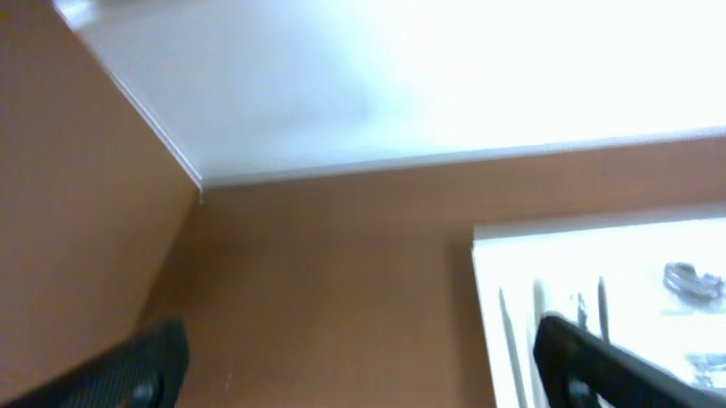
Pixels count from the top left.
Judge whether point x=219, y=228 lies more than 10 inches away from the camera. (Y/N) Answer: Y
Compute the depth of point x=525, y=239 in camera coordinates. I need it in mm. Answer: 482 millimetres
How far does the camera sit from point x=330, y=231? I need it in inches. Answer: 24.9 inches
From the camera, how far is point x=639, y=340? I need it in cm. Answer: 41.7 centimetres
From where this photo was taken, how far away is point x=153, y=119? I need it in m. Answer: 0.675 metres
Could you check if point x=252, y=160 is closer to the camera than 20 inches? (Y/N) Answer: N
